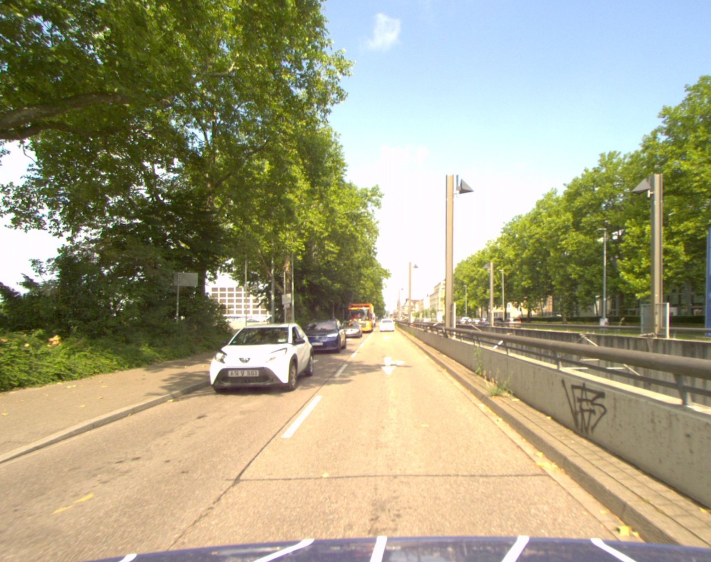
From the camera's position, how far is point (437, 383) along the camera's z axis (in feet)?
33.9

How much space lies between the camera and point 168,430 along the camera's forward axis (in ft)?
21.5

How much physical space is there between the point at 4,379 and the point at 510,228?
7348 cm

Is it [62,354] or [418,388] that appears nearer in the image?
[418,388]

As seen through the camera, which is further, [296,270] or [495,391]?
[296,270]

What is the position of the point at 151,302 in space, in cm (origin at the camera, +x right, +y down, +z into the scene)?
(-714, 83, 1533)

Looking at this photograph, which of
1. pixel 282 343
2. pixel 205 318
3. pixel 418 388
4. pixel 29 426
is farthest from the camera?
pixel 205 318

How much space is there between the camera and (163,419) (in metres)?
7.35

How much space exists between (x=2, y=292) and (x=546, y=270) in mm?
56526

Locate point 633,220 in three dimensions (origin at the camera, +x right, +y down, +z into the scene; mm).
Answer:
(21849, -4659, 32033)

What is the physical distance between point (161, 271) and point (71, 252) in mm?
2865

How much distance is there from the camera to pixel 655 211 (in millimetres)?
30915

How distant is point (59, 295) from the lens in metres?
11.7

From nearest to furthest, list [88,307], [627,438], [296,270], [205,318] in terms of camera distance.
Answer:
[627,438], [88,307], [205,318], [296,270]

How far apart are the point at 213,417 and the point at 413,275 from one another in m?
32.3

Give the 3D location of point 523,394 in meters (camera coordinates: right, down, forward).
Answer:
(2.64, 1.77, 6.19)

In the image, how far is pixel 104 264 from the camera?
1565cm

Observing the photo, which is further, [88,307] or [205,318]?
[205,318]

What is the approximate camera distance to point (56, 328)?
1161cm

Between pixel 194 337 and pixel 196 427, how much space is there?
448 inches

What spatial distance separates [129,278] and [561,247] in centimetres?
4203

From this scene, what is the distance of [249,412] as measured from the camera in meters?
7.57

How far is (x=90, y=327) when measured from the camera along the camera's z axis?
12070 mm
